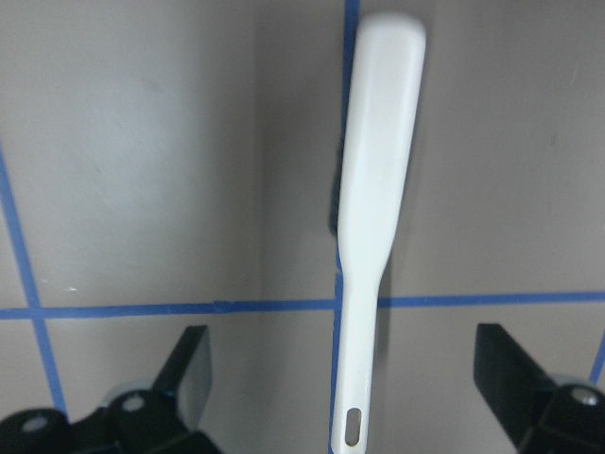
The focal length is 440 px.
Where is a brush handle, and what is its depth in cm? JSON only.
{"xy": [389, 46], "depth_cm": 24.5}
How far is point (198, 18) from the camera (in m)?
0.28
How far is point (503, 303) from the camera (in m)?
0.38
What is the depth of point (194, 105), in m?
0.30
